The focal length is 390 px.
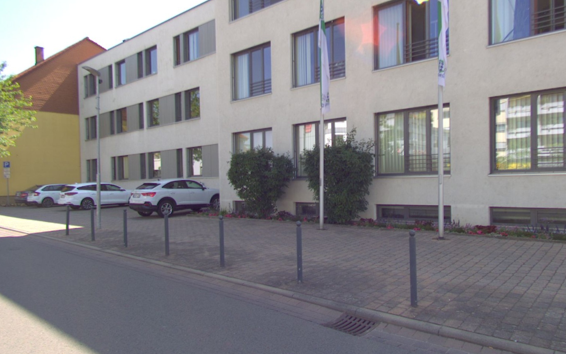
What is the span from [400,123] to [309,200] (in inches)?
158

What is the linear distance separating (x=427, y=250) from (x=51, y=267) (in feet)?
23.9

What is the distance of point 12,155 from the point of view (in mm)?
29674

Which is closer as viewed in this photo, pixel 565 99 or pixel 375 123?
pixel 565 99

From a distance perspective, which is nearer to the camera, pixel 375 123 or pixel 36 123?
pixel 375 123

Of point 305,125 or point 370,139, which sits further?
point 305,125

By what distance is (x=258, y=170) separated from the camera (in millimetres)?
13200

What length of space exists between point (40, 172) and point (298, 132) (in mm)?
25025

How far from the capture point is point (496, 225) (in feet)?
30.5

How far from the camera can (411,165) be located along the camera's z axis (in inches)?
468

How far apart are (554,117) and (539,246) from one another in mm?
3786

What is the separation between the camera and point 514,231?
8.85 m

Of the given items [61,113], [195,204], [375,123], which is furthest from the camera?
[61,113]

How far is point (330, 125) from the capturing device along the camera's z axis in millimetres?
13973

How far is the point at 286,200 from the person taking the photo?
14.7m

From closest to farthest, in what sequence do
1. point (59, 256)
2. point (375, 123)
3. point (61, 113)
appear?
point (59, 256) → point (375, 123) → point (61, 113)

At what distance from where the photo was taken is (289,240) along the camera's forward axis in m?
9.67

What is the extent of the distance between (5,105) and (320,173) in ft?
73.3

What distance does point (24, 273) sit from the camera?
704 centimetres

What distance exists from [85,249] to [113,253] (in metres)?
1.32

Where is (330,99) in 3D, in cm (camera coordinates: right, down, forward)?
(132, -208, 1096)

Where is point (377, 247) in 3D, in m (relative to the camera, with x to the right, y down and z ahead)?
(2.02, 1.45, 8.29)

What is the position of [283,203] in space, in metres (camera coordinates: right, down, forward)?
(0.02, 0.96, 14.81)
